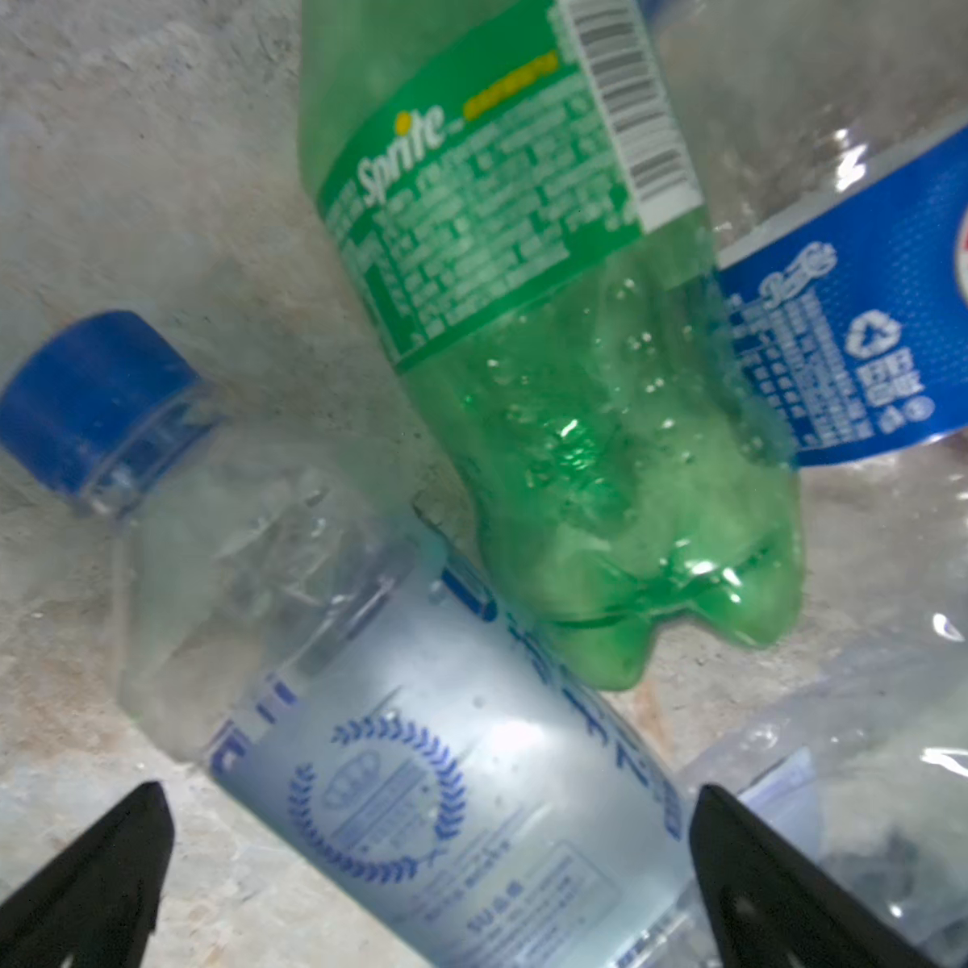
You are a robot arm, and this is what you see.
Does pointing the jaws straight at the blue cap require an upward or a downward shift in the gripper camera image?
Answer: Up.
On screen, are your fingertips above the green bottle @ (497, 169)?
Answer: No.
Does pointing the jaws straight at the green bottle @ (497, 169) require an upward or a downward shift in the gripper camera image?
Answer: Up.
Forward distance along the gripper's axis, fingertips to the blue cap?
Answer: 1.1 in.
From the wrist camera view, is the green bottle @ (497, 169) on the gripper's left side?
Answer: No.
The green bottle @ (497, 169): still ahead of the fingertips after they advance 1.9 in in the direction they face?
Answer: No.
